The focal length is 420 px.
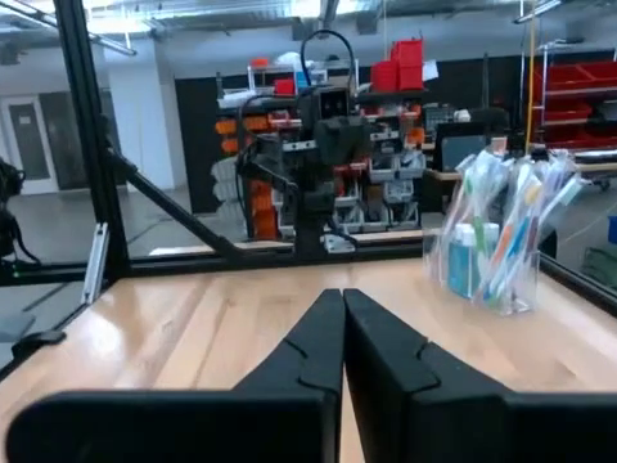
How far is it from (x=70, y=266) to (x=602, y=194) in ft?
16.335

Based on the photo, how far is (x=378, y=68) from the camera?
2271 millimetres

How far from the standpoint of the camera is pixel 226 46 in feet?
16.029

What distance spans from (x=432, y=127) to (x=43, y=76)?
14.681 ft

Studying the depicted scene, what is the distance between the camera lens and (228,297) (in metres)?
0.650

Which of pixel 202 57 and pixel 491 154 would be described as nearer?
pixel 491 154

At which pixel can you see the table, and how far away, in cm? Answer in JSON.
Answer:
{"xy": [260, 309], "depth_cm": 60.0}

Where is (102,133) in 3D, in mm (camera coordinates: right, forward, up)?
(-354, 704, 168)

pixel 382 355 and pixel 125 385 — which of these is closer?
pixel 382 355

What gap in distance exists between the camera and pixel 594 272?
269.8 cm

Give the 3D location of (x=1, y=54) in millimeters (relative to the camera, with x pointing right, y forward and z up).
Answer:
(-3384, 4494, 1948)

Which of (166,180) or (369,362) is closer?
(369,362)

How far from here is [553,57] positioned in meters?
4.802

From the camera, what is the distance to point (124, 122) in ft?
16.763

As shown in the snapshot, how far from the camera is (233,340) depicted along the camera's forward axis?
516 mm

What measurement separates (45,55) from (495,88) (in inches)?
202.07

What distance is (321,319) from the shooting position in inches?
3.34

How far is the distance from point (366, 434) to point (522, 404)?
54 millimetres
